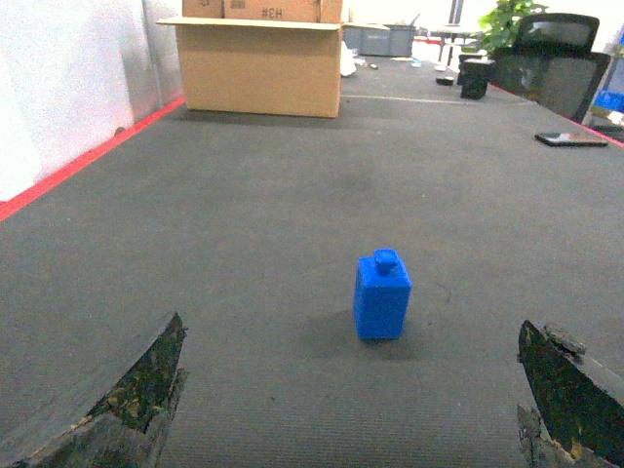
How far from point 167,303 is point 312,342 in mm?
169

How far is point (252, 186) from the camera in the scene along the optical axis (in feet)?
2.36

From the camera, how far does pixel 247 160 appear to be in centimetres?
83.7

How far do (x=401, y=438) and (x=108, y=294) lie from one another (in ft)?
1.13

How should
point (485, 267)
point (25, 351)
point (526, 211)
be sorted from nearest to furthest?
point (25, 351) → point (485, 267) → point (526, 211)

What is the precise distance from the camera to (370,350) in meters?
0.39

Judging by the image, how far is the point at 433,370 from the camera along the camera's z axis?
0.37 meters

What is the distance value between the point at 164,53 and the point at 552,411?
1417 mm

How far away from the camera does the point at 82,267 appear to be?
488 millimetres

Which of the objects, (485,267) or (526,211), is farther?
(526,211)

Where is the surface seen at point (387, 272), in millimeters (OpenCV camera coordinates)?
(63, 27, 369)

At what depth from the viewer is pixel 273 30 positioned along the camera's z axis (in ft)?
3.44

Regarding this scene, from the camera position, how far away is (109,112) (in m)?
0.94

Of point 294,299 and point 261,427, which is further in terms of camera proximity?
point 294,299

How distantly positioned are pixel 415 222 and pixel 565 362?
0.55 metres

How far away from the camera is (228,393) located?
0.34 meters

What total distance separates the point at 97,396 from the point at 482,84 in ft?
5.66

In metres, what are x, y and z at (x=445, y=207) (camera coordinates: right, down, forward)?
(0.213, -0.063, 0.673)

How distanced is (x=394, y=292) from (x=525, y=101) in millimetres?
1492

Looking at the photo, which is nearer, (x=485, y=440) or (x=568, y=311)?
(x=485, y=440)

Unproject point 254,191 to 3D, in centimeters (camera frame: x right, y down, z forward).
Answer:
(-11.6, -9.3, 70.2)

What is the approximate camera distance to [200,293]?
45.1cm

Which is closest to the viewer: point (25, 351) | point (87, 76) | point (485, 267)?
point (25, 351)
